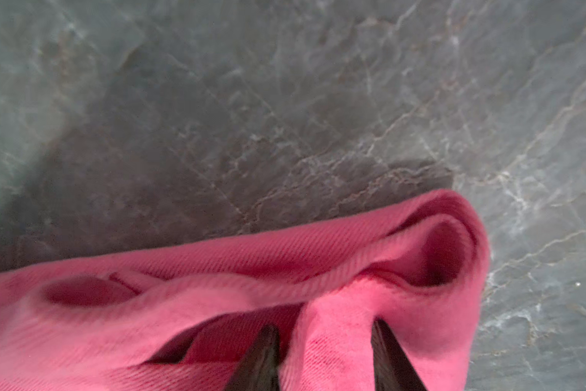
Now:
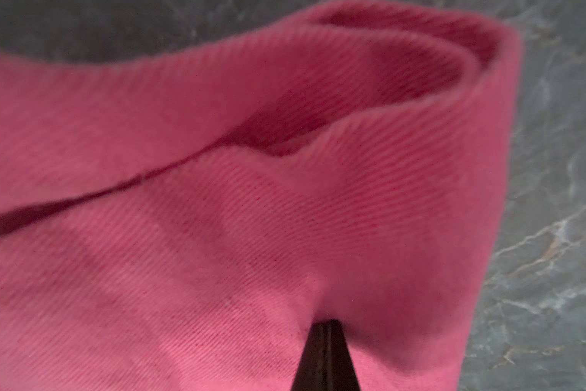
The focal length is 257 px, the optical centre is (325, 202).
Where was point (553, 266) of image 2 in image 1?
[489, 300]
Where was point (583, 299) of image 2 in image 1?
[516, 319]
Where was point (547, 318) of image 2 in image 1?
[492, 332]
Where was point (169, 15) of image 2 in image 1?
[197, 179]
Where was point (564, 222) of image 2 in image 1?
[491, 274]
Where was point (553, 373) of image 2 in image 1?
[505, 367]
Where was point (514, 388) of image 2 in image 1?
[477, 379]
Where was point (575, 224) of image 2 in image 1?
[499, 274]
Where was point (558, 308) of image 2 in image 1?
[499, 326]
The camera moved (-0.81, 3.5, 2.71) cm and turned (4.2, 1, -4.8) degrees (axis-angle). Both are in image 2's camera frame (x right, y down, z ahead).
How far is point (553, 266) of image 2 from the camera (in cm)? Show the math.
In image 1: (489, 300)
Lens distortion: small, but non-square pixels can throw off triangulation
Estimated depth ≈ 8.4 cm
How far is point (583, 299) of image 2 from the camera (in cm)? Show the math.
In image 1: (516, 319)
Lens distortion: small, but non-square pixels can throw off triangulation
Estimated depth ≈ 9.0 cm
